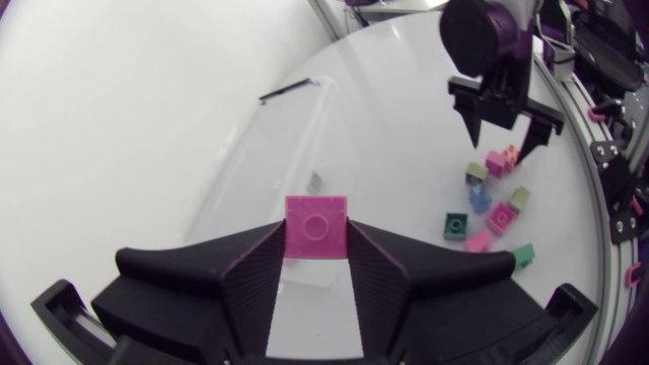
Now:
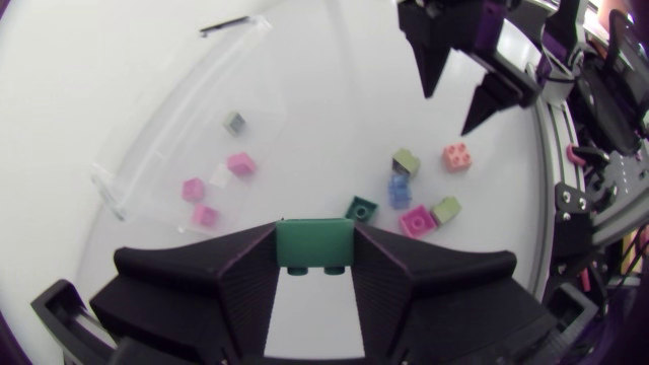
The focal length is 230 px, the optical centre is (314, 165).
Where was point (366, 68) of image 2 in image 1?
[411, 104]
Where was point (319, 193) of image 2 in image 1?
[414, 221]
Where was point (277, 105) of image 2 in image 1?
[346, 156]
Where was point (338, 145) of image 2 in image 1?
[415, 176]
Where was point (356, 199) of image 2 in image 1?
[448, 215]
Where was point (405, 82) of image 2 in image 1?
[448, 107]
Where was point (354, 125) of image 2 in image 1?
[422, 155]
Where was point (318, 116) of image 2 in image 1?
[388, 156]
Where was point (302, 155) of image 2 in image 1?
[387, 194]
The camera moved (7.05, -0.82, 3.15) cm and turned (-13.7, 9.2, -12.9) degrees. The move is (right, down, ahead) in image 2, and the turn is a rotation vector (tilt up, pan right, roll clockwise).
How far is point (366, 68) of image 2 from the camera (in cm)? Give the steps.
In image 1: (411, 104)
Lens distortion: too large to triangulate
Estimated depth ≈ 39.8 cm
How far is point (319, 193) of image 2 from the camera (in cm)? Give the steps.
In image 1: (414, 221)
Lens distortion: too large to triangulate
Estimated depth ≈ 29.6 cm
